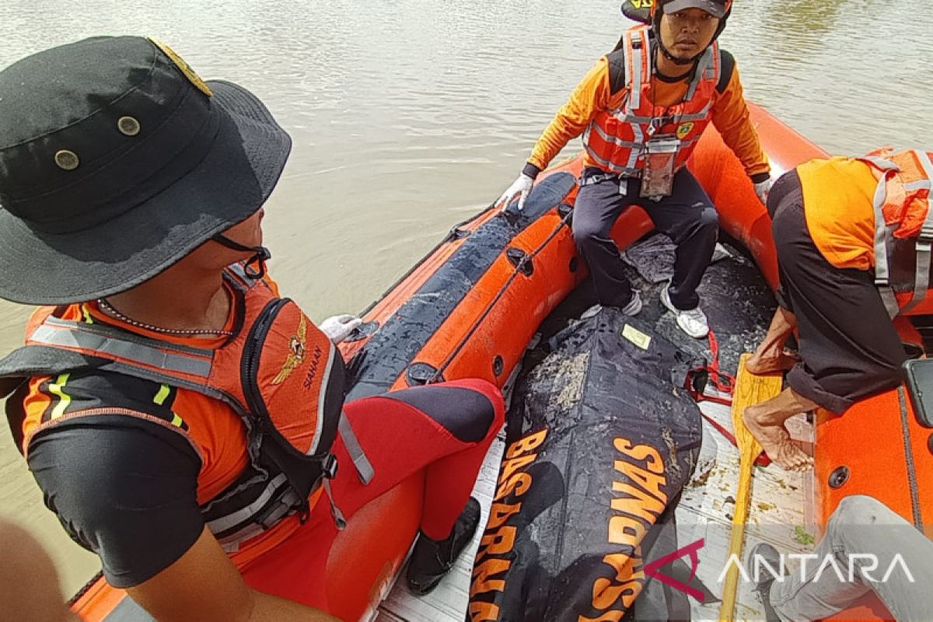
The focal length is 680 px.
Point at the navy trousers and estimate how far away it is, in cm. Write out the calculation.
Position in the image: (666, 218)
Endpoints: (573, 225), (714, 241)
Apparent span = √((714 - 573)² + (241 - 225)²) = 142 px
Physical span ≈ 52.0 cm
Depth = focal length × physical span / apparent span = 680 × 52.0 / 142 = 249.0 cm
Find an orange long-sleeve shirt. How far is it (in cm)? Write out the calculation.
Position in the image: (661, 95)
Endpoints: (554, 116), (750, 121)
Apparent span = √((750 - 554)² + (121 - 116)²) = 196 px
Physical span ≈ 68.7 cm
Depth = focal length × physical span / apparent span = 680 × 68.7 / 196 = 238.3 cm
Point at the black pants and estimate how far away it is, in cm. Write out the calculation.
Position in the image: (829, 312)
Endpoints: (777, 180), (863, 394)
Apparent span = √((863 - 777)² + (394 - 180)²) = 231 px
Physical span ≈ 63.4 cm
Depth = focal length × physical span / apparent span = 680 × 63.4 / 231 = 186.6 cm
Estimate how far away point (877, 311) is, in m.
1.802
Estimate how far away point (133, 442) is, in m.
1.022
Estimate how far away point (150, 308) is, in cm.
111.2
